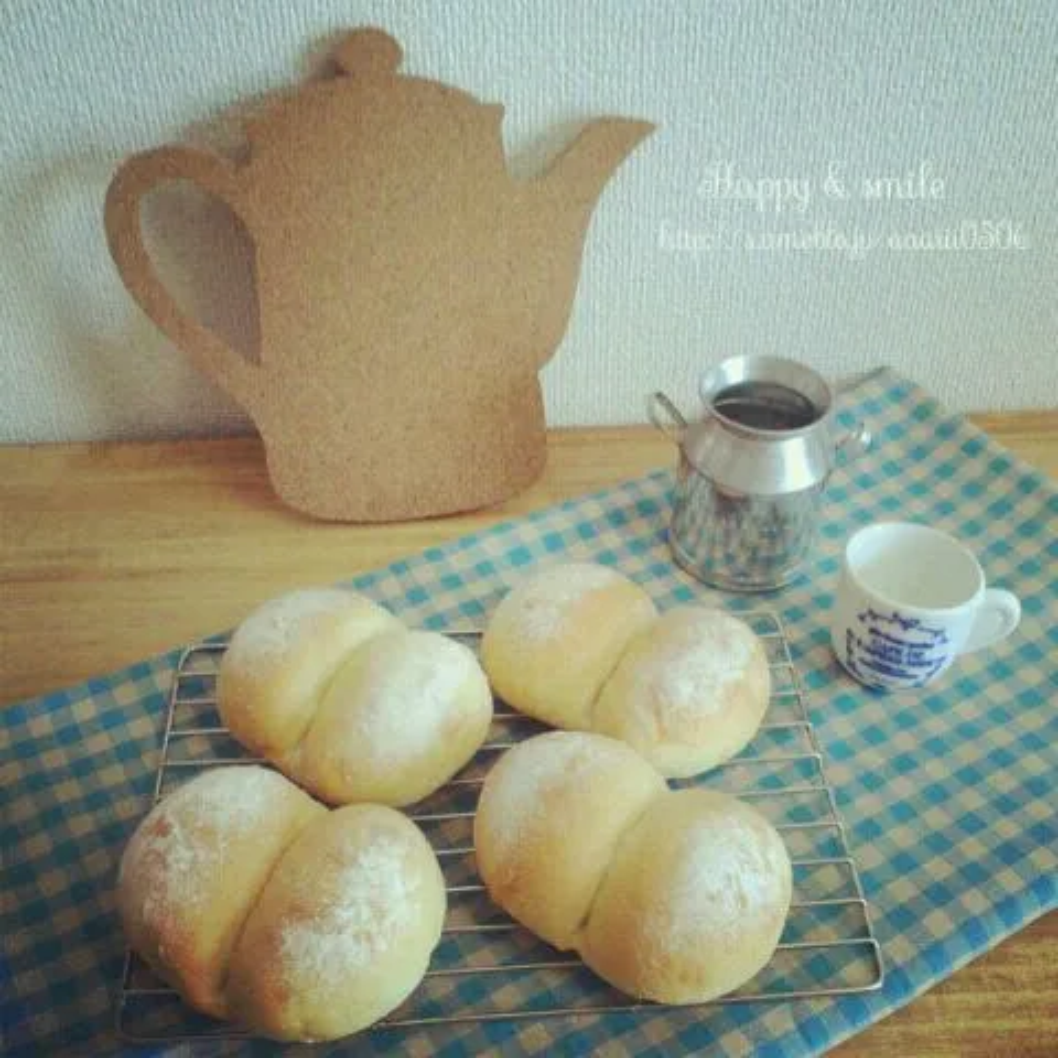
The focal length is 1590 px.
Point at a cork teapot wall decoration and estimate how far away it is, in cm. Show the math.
Position in the image: (384, 285)
Endpoints: (340, 42), (433, 514)
Size in the image = √((433 − 340)² + (514 − 42)²) = 481 px
Actual size ≈ 18.3 cm
Distance from the camera = focal length × actual size ÷ size in the image = 1590 × 18.3 ÷ 481 = 60.5 cm
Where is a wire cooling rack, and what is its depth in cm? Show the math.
Position in the image: (508, 948)
Endpoints: (131, 955), (851, 862)
Size in the image = √((851 − 131)² + (955 − 862)²) = 726 px
Actual size ≈ 23.6 cm
Distance from the camera = focal length × actual size ÷ size in the image = 1590 × 23.6 ÷ 726 = 51.7 cm
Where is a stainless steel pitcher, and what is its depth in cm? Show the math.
Position in the image: (752, 470)
Endpoints: (726, 587), (779, 358)
Size in the image = √((779 − 726)² + (587 − 358)²) = 235 px
Actual size ≈ 9.0 cm
Distance from the camera = focal length × actual size ÷ size in the image = 1590 × 9.0 ÷ 235 = 60.9 cm
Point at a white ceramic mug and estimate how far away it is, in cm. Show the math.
Position in the image: (913, 605)
Endpoints: (834, 616), (1015, 596)
Size in the image = √((1015 − 834)² + (616 − 596)²) = 182 px
Actual size ≈ 6.6 cm
Distance from the camera = focal length × actual size ÷ size in the image = 1590 × 6.6 ÷ 182 = 57.7 cm
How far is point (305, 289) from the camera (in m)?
0.599
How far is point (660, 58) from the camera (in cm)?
58.7
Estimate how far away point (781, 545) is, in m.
0.619
